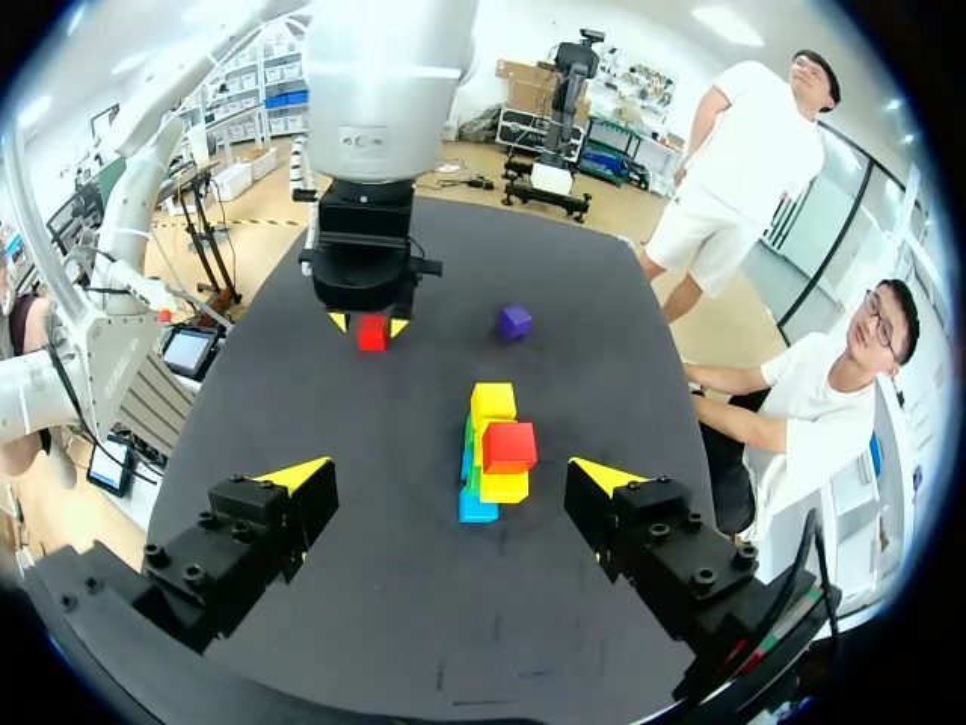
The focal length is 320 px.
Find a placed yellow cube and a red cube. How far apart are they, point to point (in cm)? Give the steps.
Placed yellow cube: at (498, 487), depth ≈ 21.3 cm
Red cube: at (507, 441), depth ≈ 20.2 cm
Offset across the image ≈ 3.8 cm
Depth offset = 21.3 − 20.2 = 1.1 cm
Distance = √(offset across the image² + depth offset²) = √(3.8² + 1.1²) = 4.0 cm
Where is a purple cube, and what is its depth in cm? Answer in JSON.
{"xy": [515, 320], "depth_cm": 39.5}
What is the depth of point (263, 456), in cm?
27.4
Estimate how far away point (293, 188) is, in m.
0.20
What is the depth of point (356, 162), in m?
0.16
